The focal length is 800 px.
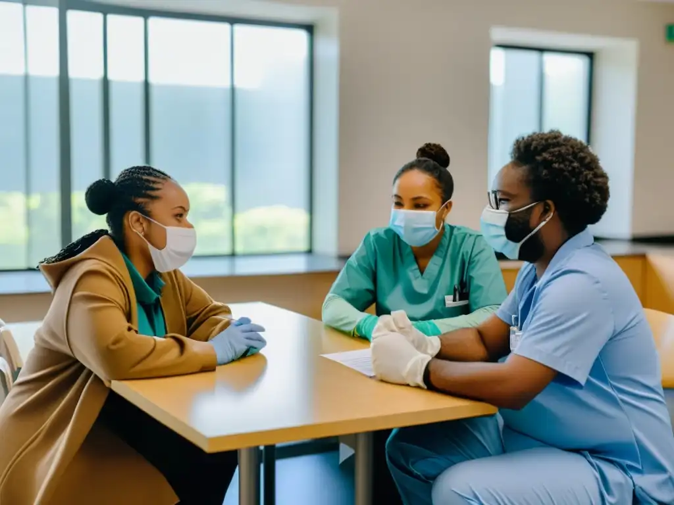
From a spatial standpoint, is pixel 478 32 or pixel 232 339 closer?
pixel 232 339

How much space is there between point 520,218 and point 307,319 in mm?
1009

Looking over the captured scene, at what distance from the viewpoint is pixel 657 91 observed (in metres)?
5.42

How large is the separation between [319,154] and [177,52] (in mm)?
983

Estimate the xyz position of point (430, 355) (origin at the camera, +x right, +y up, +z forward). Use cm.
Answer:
(22, -24, 191)

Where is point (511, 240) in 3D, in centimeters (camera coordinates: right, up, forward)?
(40, 3, 185)

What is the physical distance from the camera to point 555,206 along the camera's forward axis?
180cm

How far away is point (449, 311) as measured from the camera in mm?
2574

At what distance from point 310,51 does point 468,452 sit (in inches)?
127

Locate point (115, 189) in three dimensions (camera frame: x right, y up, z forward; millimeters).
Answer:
(-557, 158, 2016)

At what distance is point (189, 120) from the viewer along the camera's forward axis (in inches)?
173

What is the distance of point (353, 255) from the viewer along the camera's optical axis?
2709 mm

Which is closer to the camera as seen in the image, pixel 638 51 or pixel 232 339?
pixel 232 339

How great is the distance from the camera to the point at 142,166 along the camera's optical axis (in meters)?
2.09

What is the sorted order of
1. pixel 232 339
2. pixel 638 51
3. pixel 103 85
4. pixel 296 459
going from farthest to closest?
1. pixel 638 51
2. pixel 103 85
3. pixel 296 459
4. pixel 232 339

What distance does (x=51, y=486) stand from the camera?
1688mm

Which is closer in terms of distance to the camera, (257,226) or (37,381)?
(37,381)

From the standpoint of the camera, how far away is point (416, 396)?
1.67 metres

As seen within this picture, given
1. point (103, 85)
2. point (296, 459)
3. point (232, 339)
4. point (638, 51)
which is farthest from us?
point (638, 51)

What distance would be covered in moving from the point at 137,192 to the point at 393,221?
0.93 metres

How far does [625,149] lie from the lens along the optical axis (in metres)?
5.39

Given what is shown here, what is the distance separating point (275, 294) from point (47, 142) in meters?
1.36

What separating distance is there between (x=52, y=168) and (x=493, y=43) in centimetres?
285
